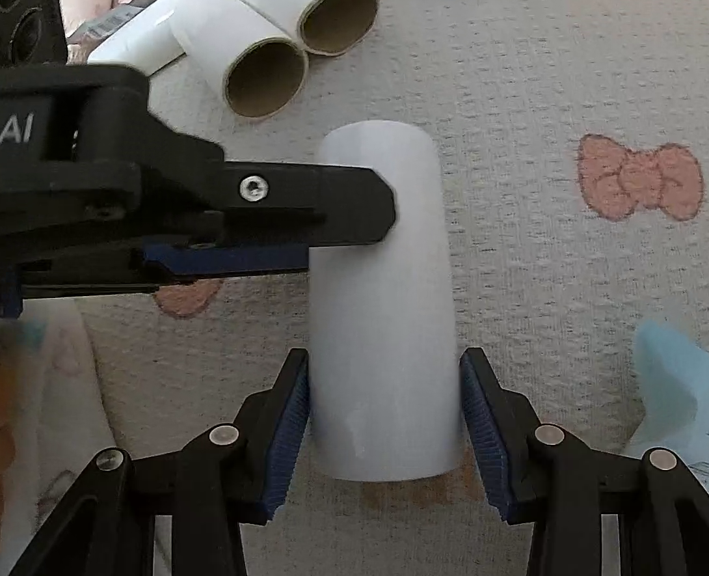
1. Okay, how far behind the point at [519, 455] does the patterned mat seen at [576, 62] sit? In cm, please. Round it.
7 centimeters.
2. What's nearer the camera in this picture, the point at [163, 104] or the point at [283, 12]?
The point at [283, 12].
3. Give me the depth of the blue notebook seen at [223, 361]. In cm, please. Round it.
Not in view.
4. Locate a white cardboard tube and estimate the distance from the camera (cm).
[381, 309], 11 centimeters
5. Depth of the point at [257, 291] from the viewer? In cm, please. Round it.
17 centimeters.
